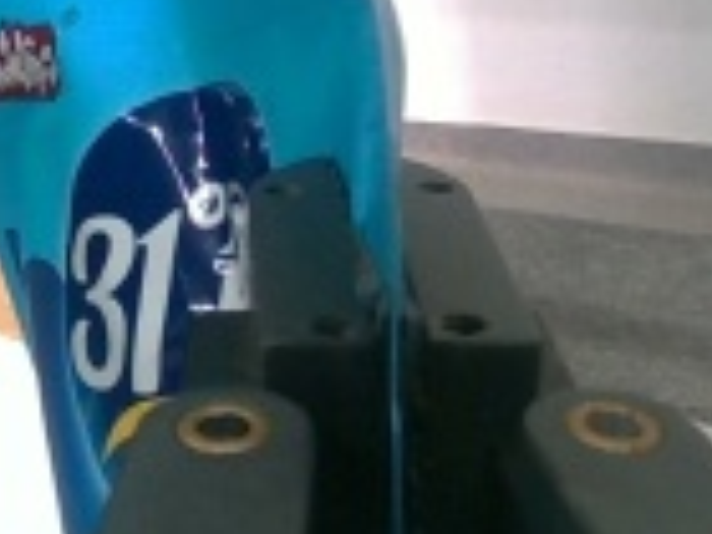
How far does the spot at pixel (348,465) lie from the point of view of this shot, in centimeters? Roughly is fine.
8

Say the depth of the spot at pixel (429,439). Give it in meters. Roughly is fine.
0.08

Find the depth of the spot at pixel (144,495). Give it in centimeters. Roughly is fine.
7

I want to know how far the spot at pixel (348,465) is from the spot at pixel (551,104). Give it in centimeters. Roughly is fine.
179

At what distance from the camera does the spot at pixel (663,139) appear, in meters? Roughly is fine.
1.75

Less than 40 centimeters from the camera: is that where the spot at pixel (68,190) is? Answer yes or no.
Yes

